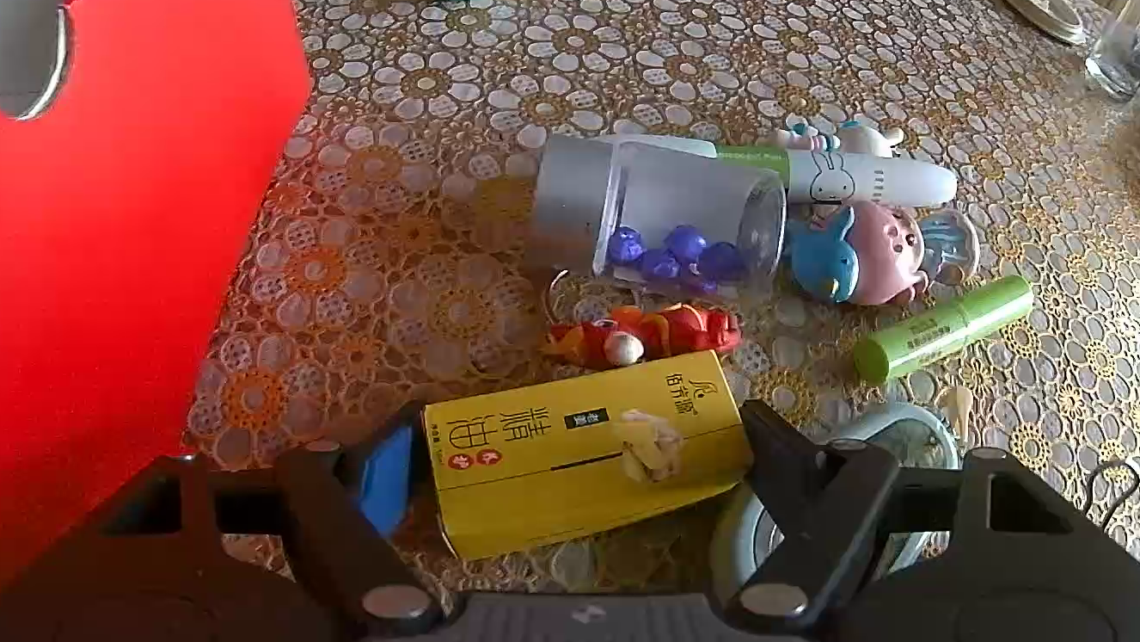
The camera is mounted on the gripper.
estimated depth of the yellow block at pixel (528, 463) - 12 cm.
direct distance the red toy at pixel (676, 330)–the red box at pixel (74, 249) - 15 cm.
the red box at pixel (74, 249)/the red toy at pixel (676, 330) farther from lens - The red toy.
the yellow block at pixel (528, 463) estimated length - 6 cm.
